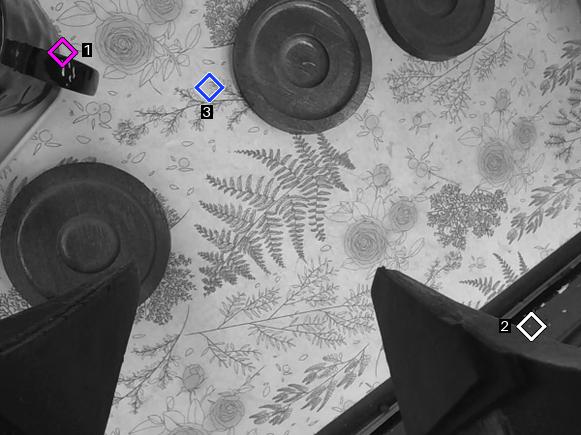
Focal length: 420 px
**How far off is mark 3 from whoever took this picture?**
30.6 centimetres

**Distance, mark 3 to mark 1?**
10.2 centimetres

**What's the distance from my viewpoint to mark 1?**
27.4 centimetres

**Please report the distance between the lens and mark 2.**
40.5 centimetres

